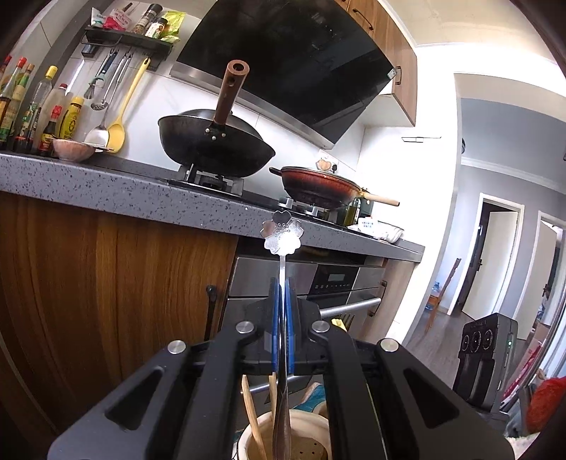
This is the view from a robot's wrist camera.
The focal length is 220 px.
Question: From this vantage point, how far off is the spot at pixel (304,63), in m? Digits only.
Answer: 0.715

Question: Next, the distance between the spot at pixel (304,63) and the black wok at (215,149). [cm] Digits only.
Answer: 62.9

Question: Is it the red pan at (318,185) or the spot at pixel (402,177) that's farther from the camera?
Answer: spot at pixel (402,177)

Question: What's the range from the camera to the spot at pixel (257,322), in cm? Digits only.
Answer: 8.4

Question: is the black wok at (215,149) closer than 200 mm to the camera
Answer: No

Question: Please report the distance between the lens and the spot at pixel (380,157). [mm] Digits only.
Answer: 1235

